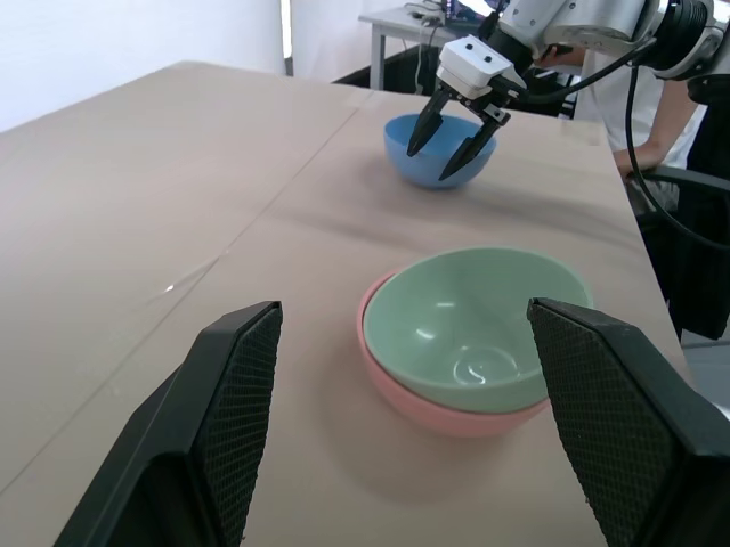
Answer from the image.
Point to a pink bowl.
column 428, row 406

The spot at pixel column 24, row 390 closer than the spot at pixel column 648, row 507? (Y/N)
N

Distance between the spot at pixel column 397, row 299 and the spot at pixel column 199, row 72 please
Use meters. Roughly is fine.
around 0.76 m

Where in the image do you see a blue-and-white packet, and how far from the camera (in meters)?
blue-and-white packet not visible

